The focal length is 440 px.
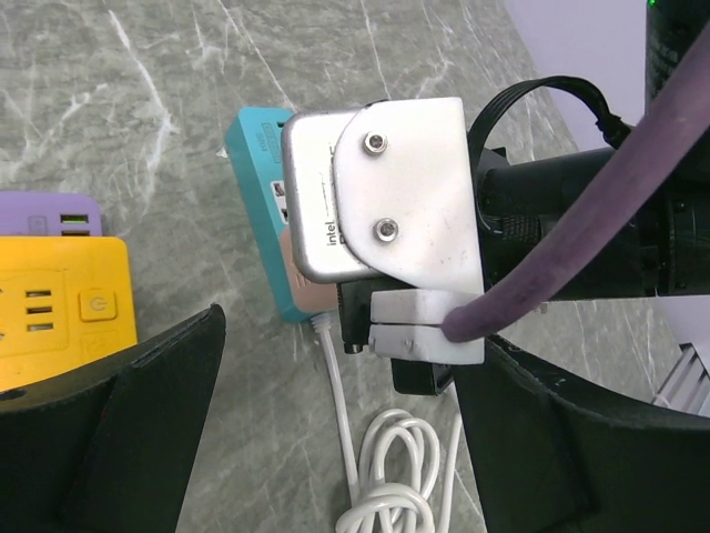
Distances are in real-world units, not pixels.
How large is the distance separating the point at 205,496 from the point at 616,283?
23.7cm

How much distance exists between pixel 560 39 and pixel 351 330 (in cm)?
78.3

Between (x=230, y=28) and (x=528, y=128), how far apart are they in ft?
1.432

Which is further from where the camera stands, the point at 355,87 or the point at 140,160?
the point at 355,87

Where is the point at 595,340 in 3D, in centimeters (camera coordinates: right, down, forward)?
(29.9, 8.8, 53.4)

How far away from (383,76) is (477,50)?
228mm

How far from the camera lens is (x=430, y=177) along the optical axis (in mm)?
100

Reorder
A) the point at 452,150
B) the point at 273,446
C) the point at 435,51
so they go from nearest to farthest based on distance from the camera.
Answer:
the point at 452,150 < the point at 273,446 < the point at 435,51

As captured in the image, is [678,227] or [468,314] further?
[678,227]

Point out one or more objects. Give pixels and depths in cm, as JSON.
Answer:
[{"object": "yellow socket cube", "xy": [61, 305], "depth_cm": 16.2}, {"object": "purple block", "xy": [50, 211], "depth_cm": 22.2}]

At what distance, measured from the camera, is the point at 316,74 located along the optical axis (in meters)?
0.412

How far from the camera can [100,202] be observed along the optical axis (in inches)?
10.51

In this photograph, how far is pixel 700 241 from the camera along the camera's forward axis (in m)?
0.133

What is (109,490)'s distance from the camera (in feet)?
0.265

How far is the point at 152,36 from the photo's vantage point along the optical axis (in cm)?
32.6

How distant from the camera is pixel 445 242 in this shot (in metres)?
0.100

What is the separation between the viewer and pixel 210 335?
136 millimetres

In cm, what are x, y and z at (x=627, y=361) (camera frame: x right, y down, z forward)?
(35.6, 12.0, 56.0)
